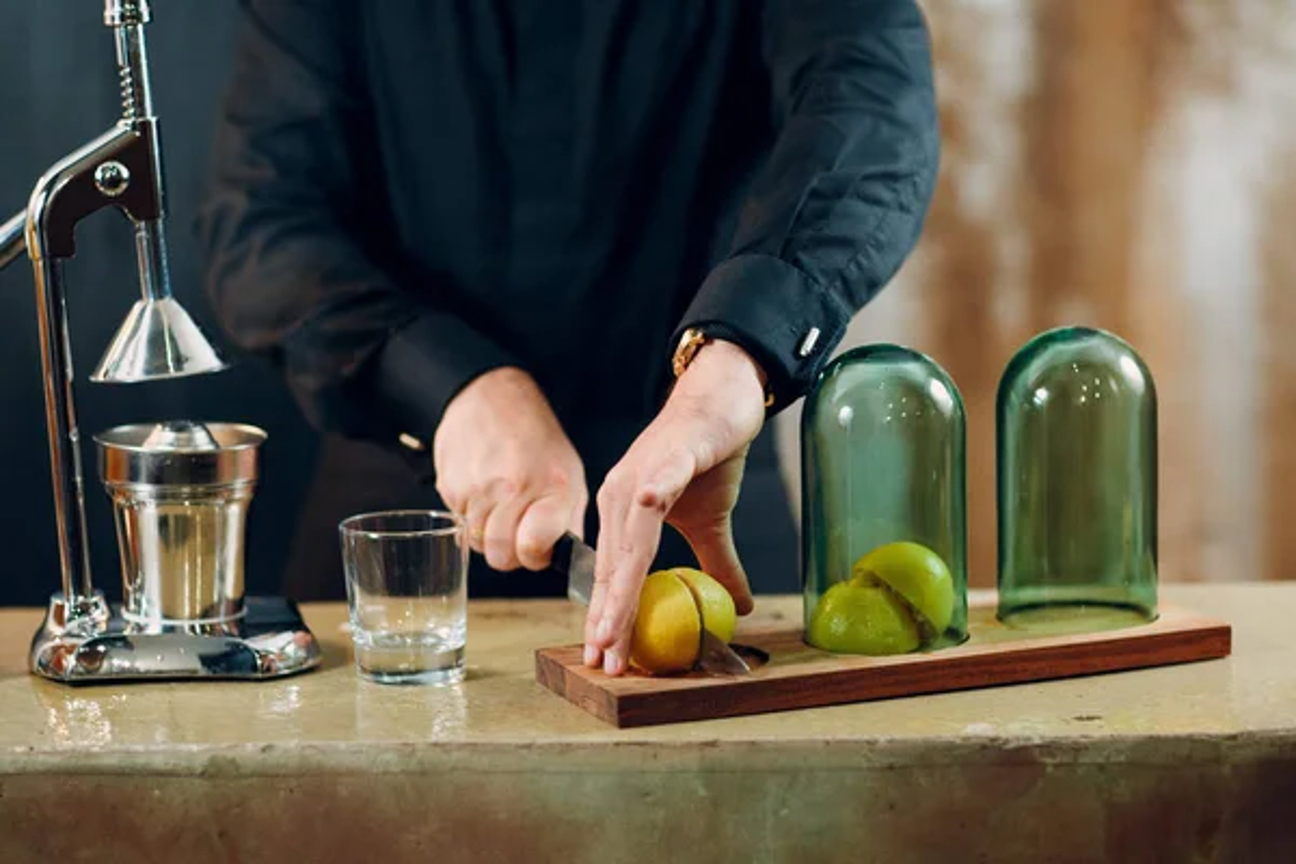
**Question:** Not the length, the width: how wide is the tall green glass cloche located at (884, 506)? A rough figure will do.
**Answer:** The real width of the tall green glass cloche located at (884, 506) is roughly 0.1 metres.

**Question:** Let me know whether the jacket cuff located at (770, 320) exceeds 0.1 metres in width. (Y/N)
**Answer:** N

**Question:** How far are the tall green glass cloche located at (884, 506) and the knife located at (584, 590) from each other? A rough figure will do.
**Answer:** From the tall green glass cloche located at (884, 506) to the knife located at (584, 590) it is 0.2 metres.

